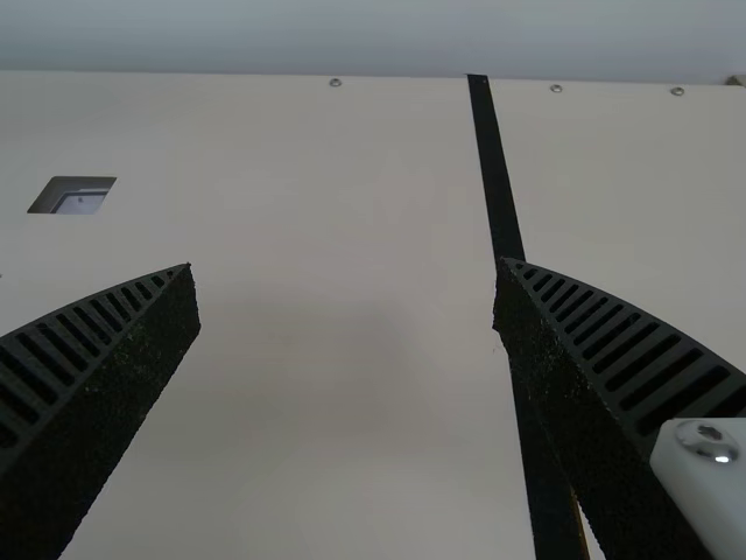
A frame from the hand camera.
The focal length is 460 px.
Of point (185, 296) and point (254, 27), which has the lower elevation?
Point (254, 27).
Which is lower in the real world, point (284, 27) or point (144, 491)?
Point (144, 491).
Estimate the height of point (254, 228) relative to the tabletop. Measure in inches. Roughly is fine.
0 in.
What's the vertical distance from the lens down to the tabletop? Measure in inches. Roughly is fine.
11 in.
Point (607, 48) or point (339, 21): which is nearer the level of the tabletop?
Point (607, 48).
